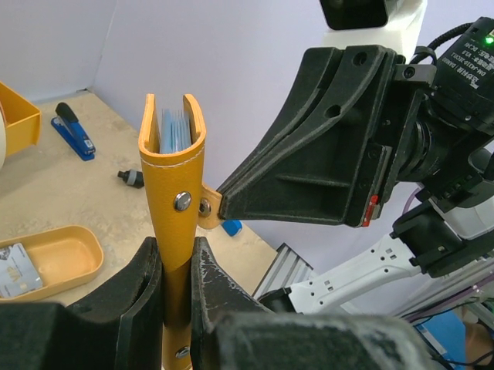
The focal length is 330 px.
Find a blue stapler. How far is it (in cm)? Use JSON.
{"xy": [66, 125], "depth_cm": 78.0}
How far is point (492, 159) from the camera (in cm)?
26.0
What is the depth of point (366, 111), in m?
0.180
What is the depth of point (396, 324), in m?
0.035
